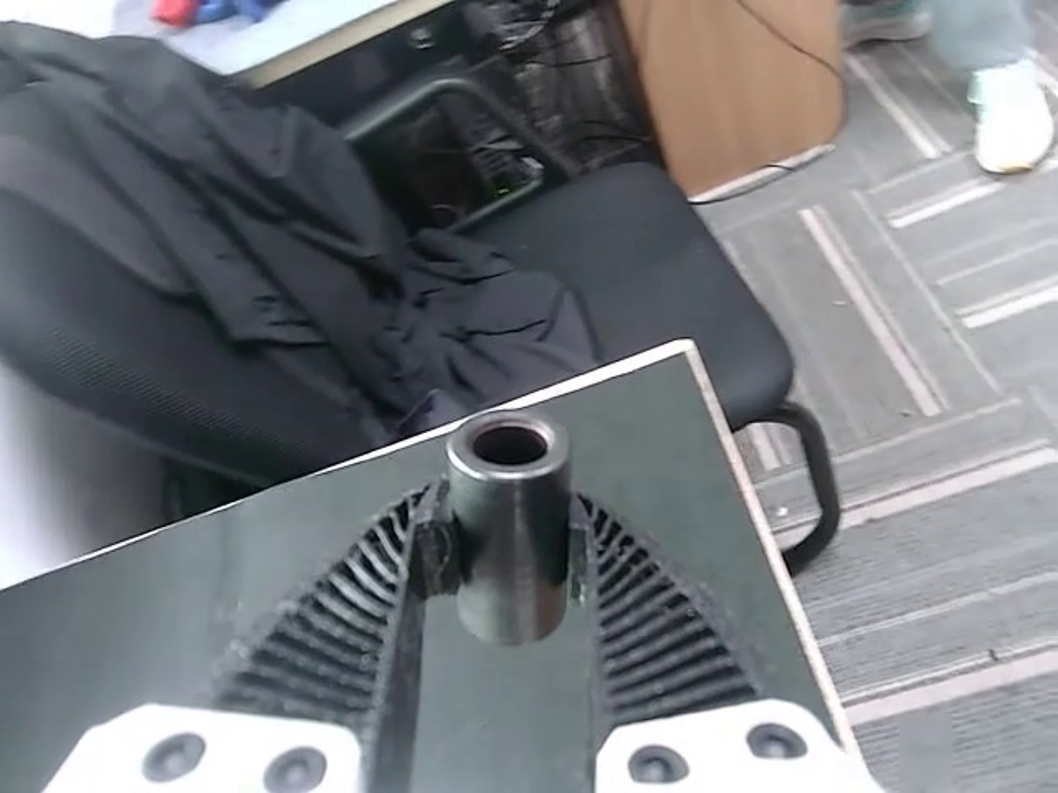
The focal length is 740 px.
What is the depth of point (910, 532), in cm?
100.0
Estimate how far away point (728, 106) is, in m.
1.32
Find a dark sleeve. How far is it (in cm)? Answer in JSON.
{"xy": [508, 514], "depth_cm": 12.0}
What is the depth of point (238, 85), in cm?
79.6
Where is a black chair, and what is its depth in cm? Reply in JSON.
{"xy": [152, 351], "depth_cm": 59.9}
